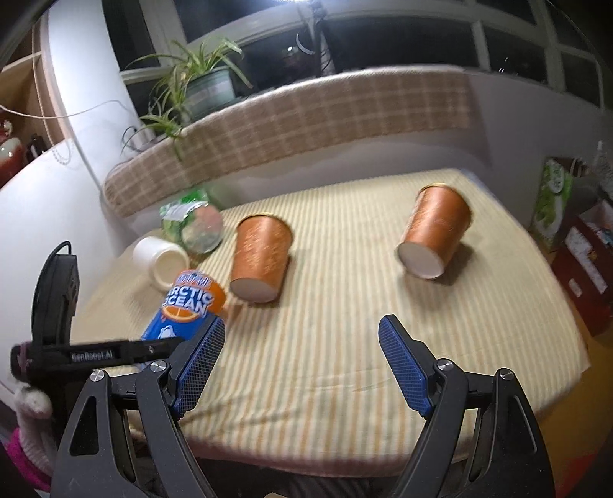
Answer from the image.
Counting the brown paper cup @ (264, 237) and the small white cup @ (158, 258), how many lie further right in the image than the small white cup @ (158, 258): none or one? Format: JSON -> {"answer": "one"}
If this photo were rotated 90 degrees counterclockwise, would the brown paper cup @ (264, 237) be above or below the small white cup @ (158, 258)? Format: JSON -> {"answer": "above"}
